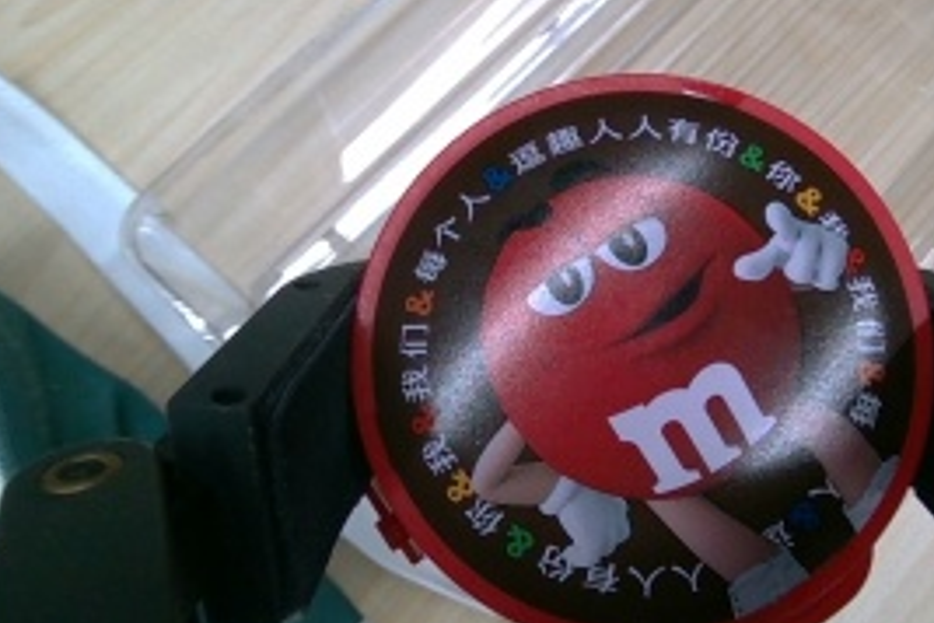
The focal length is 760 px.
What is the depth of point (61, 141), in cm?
23.2
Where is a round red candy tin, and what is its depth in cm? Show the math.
Position in the image: (645, 323)
Opposite edges: (355, 364), (928, 364)
Size in the image = 928 - 355 = 573 px
Actual size ≈ 5.9 cm
Distance = focal length · actual size / size in the image = 760 · 5.9 / 573 = 7.8 cm
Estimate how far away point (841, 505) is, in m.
0.075
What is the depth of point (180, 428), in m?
0.065
